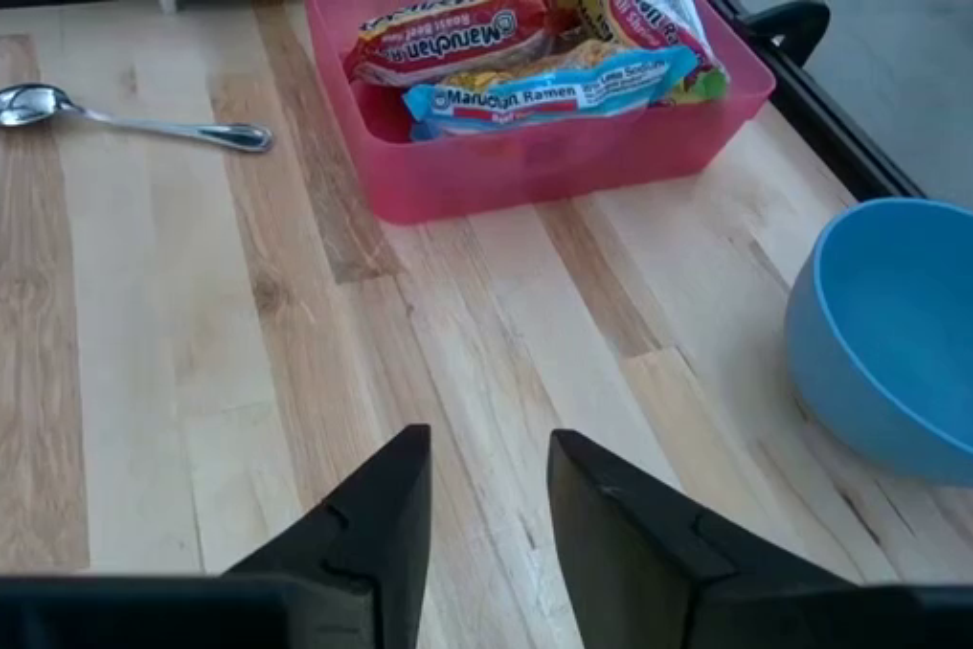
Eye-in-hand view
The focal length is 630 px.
[request] Robot self-check: advance 0.1 m in gripper direction; still short of the small teal container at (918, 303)?
A. Yes
B. No
[reply] A.
[request] The metal spoon, left of the hand or right of it?
A. right
B. left
[reply] B.
[request] vertical distance from gripper axis to the metal spoon (tool frame)?
A. down: 0.061 m
B. up: 0.061 m
[reply] B.
[request] Ignoring left-right and up-down, how far ahead of the fingers along the tool axis is the metal spoon?
A. 1.416 m
B. 0.304 m
C. 0.507 m
D. 0.848 m
[reply] B.
[request] Does the end effector need a leftward or rightward shift to align with the small teal container?
A. right
B. left
[reply] A.
